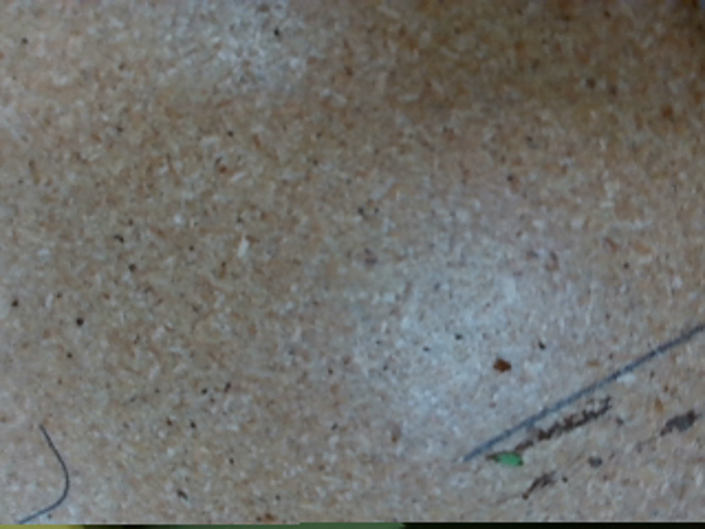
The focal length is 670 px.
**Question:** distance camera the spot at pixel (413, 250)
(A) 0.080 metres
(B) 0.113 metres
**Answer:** (B)

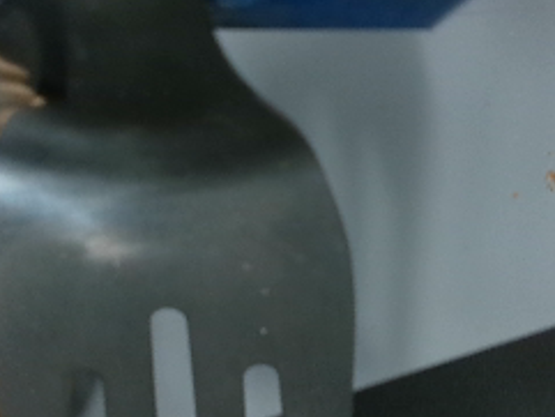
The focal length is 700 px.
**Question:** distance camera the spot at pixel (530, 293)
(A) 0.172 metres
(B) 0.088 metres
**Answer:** (A)

